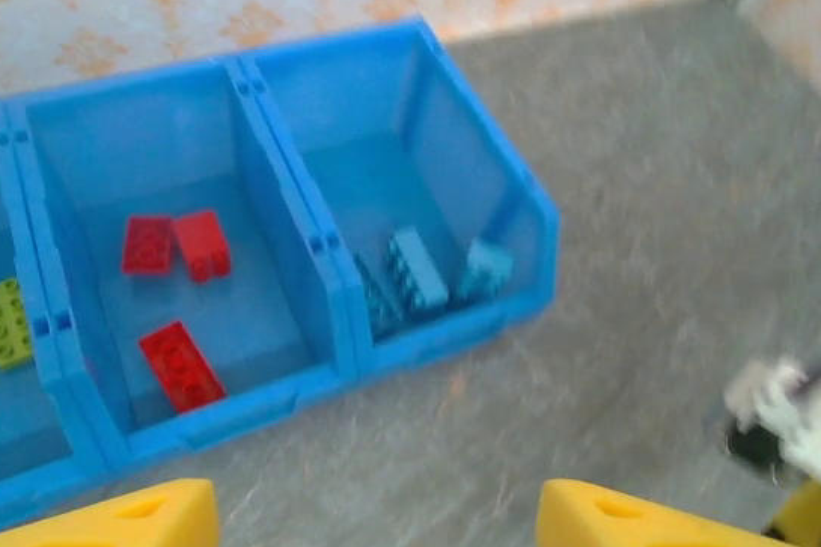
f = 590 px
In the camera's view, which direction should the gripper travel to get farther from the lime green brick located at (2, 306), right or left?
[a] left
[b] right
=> b
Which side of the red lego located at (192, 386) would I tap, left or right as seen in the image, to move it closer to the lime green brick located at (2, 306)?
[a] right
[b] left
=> a
